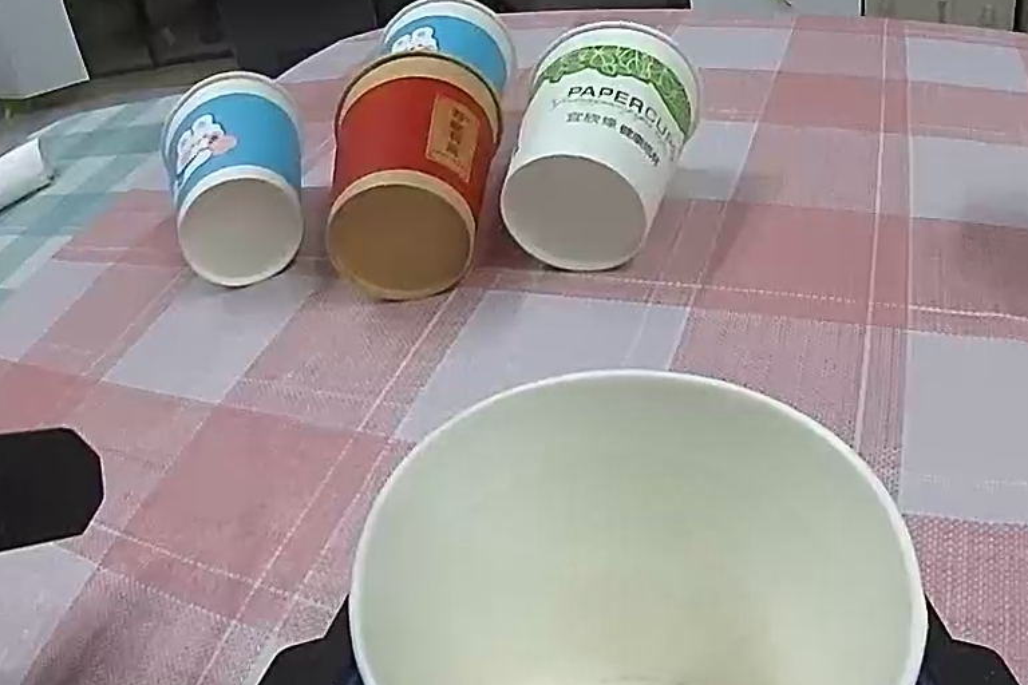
Query: I need the width of the white-green cup at x=616, y=95. Give it in centimetres. Just the number.
Result: 5.7
Query: Looking at this photo, what's the depth of the white-green cup at x=616, y=95 (centimetres)? Just the number.
Result: 29.1
Query: Report the point-to-point distance between the white-green cup at x=616, y=95 and the red cup at x=415, y=119. Give it in centimetres. Just the number.
Result: 7.6
